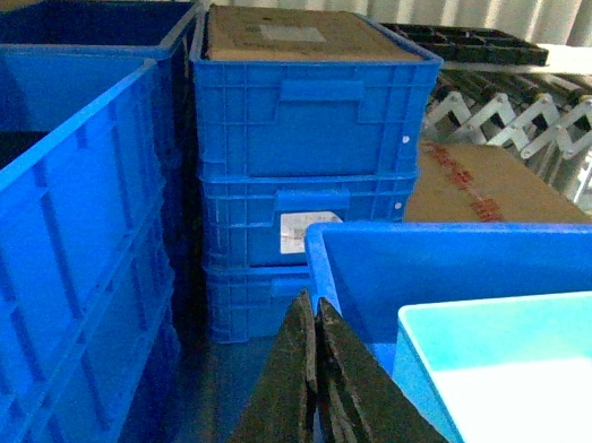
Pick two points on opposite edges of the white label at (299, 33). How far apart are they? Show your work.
Real size ≈ 9.3 cm
Edge pixels: (261, 32), (321, 35)
Apparent size = √((321 − 261)² + (35 − 32)²) = 60 px
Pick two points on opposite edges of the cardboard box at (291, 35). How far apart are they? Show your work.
Real size ≈ 27.8 cm
Edge pixels: (208, 32), (391, 40)
Apparent size = √((391 − 208)² + (40 − 32)²) = 183 px
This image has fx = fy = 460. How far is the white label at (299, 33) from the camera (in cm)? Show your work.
Distance from the camera = focal length × real size / apparent size = 460 × 9.3 / 60 = 71.3 cm
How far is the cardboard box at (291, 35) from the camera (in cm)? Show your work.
Distance from the camera = focal length × real size / apparent size = 460 × 27.8 / 183 = 69.9 cm
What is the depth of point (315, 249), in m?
0.452
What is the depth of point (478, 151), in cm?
104.0
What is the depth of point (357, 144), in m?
0.616
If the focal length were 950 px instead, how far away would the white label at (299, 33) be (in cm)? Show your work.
Distance from the camera = focal length × real size / apparent size = 950 × 9.3 / 60 = 147.2 cm
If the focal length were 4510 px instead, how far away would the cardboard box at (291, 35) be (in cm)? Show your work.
Distance from the camera = focal length × real size / apparent size = 4510 × 27.8 / 183 = 685.1 cm
